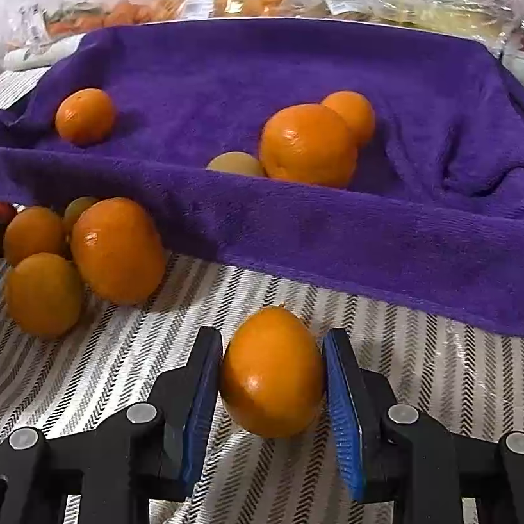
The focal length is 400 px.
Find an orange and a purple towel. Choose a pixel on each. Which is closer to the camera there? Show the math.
Orange: pixel (270, 373), depth ≈ 9.7 cm
Purple towel: pixel (251, 58), depth ≈ 29.7 cm
Comparison: 9.7 < 29.7
Closer: orange
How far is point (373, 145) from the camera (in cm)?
20.5
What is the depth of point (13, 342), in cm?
14.5
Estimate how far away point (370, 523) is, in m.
0.092
